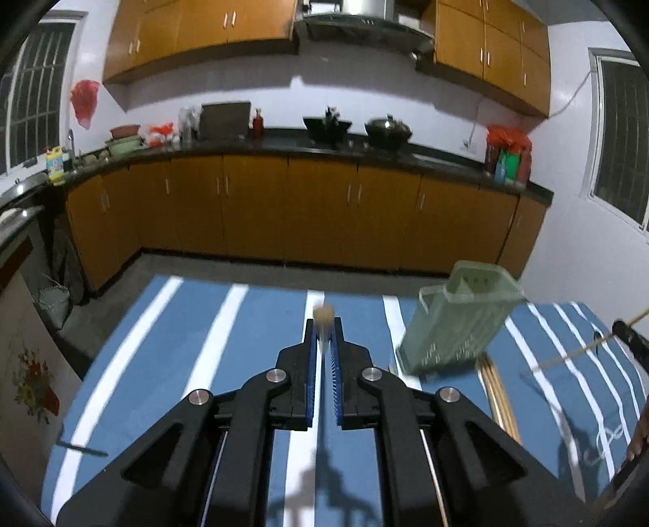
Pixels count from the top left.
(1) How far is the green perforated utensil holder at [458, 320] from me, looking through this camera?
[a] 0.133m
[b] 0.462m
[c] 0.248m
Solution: c
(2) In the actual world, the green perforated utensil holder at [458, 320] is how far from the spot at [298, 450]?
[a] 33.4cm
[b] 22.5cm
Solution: b
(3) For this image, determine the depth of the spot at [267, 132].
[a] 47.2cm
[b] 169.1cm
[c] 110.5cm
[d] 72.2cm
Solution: b
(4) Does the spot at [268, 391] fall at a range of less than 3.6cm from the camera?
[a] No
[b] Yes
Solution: a
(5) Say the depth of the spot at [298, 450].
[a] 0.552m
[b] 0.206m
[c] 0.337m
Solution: b
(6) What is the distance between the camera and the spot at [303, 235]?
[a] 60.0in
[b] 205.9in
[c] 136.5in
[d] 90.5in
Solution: a
